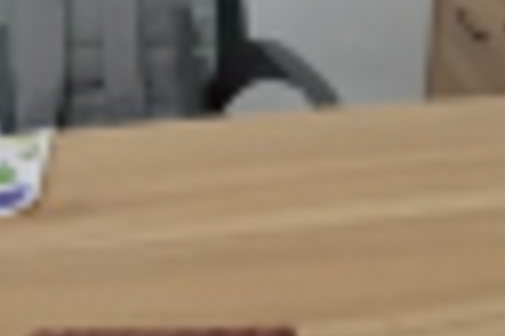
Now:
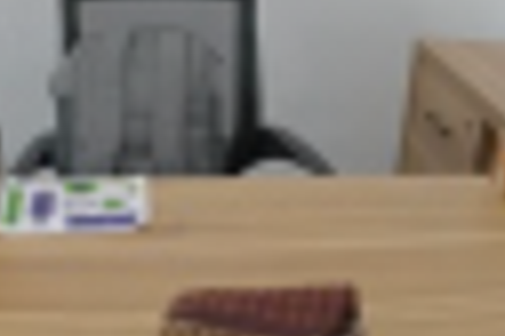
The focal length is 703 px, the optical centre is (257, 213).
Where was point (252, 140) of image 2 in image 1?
[239, 58]
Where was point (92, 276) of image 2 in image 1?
out of view
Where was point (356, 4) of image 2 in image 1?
out of view
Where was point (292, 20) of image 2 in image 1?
out of view
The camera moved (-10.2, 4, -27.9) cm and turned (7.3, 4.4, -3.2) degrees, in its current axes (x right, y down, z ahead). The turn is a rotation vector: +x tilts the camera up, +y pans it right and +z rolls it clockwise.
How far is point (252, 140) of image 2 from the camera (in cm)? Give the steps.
Match in image 1: (239, 58)
Lens distortion: small
With the camera's turn undone = (239, 58) rotated by (-7.3, -4.4, 3.2) degrees = (192, 147)
Disparity in x = 192 − 252 = -60 px
Pixels from centre = 192 − 257 = -65 px
Depth = (focal length × move right − pixels from centre × move ahead) / disparity = (703 × (-10.2) − (-65) × (-27.9)) / (-60) = (-7170.6 − 1813.5) / (-60) = -8984.1 / (-60) = 149.7 cm
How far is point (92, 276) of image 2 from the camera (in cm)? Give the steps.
Match in image 1: out of view, so can't triangulate
Depth ≈ 74.9 cm
